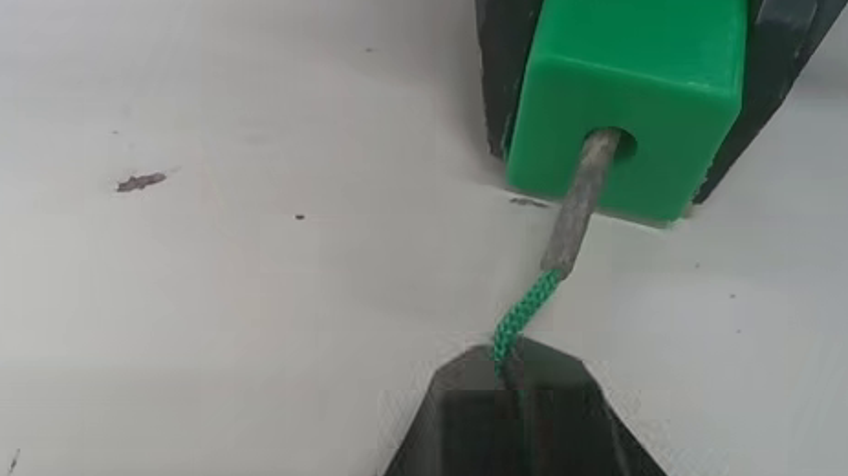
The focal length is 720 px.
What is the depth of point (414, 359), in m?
0.094
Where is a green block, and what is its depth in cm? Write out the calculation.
Position in the image: (638, 54)
Edge pixels: (529, 54), (740, 101)
Span in pixels = √((740 - 529)² + (101 - 54)²) = 216 px
Physical span ≈ 2.6 cm
Depth = focal length × physical span / span in pixels = 720 × 2.6 / 216 = 8.7 cm
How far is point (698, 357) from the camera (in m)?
0.097
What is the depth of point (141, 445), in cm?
8.6
